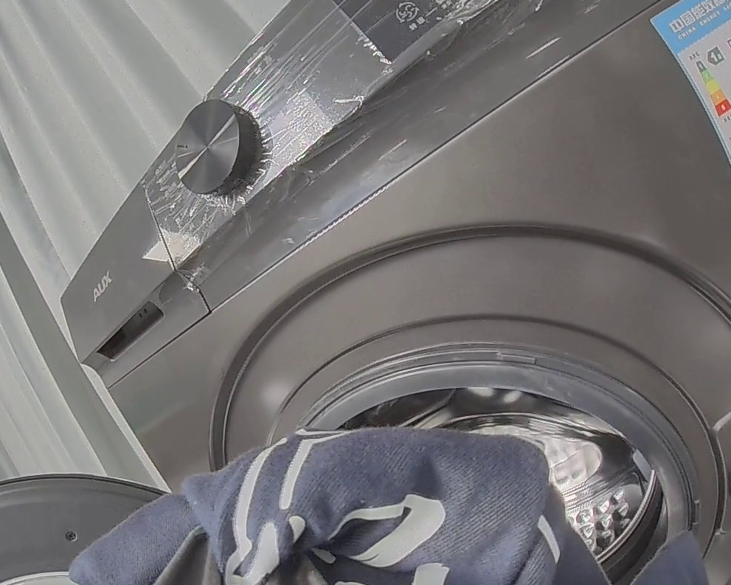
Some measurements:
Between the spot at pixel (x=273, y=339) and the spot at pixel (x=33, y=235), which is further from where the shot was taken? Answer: the spot at pixel (x=33, y=235)
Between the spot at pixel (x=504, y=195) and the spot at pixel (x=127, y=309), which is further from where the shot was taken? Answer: the spot at pixel (x=127, y=309)
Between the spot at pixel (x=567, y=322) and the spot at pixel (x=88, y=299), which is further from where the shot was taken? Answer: the spot at pixel (x=88, y=299)
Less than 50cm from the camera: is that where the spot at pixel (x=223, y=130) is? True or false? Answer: true
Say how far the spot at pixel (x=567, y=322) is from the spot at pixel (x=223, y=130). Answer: 21.5cm
